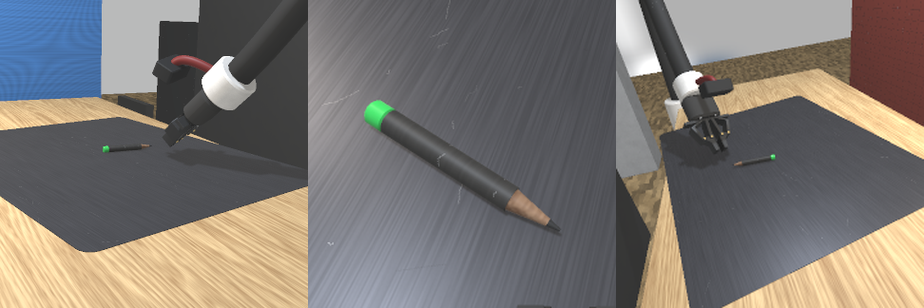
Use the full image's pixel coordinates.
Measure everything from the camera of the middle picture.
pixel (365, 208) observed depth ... 0.139 m.
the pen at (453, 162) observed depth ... 0.138 m.
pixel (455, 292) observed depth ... 0.122 m.
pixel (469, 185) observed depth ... 0.137 m.
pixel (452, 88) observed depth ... 0.170 m.
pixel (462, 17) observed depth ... 0.194 m.
